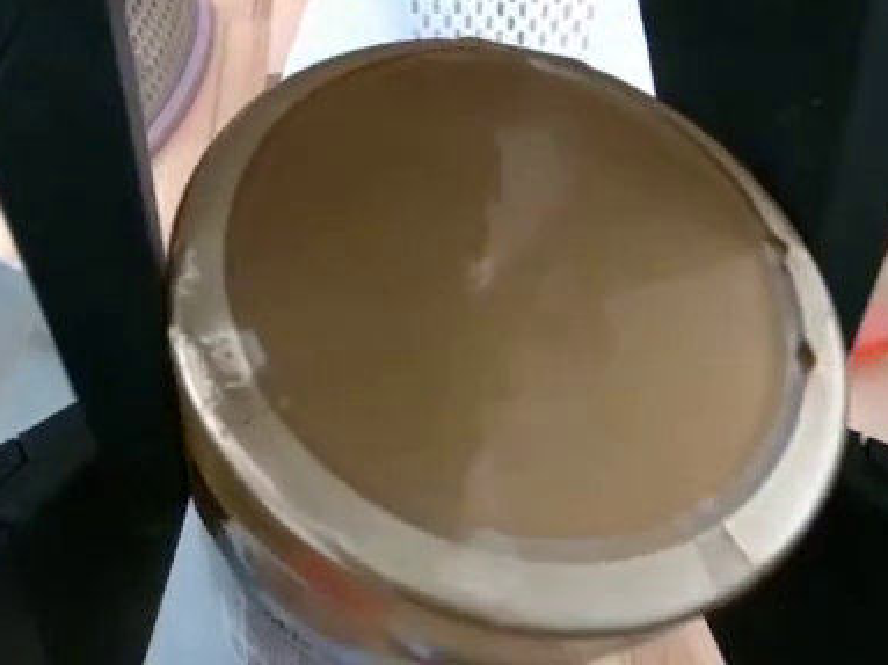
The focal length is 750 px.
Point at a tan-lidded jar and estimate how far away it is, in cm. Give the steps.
Position in the image: (508, 348)
Endpoints: (175, 353), (842, 353)
Span in the image = 842 - 175 = 667 px
Physical span ≈ 5.9 cm
Distance = focal length * physical span / span in the image = 750 * 5.9 / 667 = 6.6 cm
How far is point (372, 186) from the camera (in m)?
0.074
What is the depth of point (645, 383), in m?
0.065
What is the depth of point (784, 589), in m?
0.073
